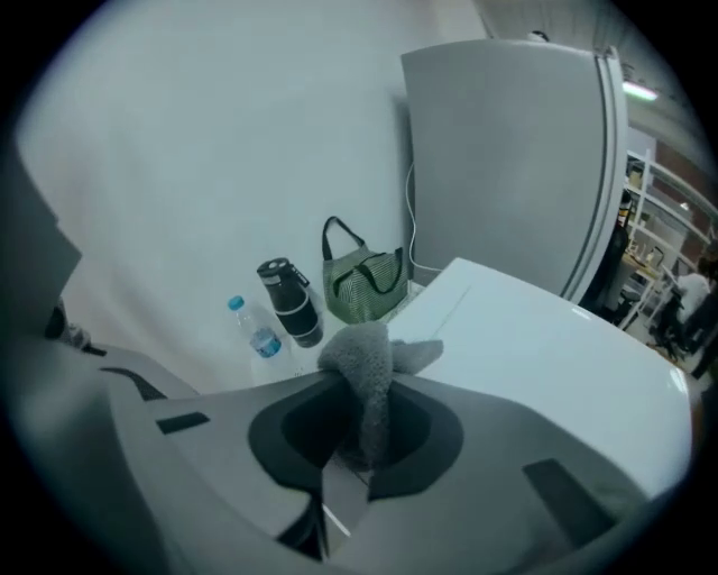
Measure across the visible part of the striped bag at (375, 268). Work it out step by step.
True size ≈ 22.9 cm
Opposite edges: (323, 270), (405, 267)
Size in the image = √((405 - 323)² + (270 - 267)²) = 82 px
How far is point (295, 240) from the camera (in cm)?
42.6
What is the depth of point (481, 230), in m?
0.44
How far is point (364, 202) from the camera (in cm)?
52.3
